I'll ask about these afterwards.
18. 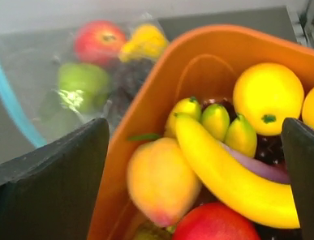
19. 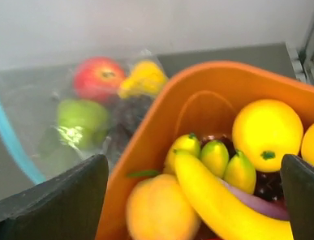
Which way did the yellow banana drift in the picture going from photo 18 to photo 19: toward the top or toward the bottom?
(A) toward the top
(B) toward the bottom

B

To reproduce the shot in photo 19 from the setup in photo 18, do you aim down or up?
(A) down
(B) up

B

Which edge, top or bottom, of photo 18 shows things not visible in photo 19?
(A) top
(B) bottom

B

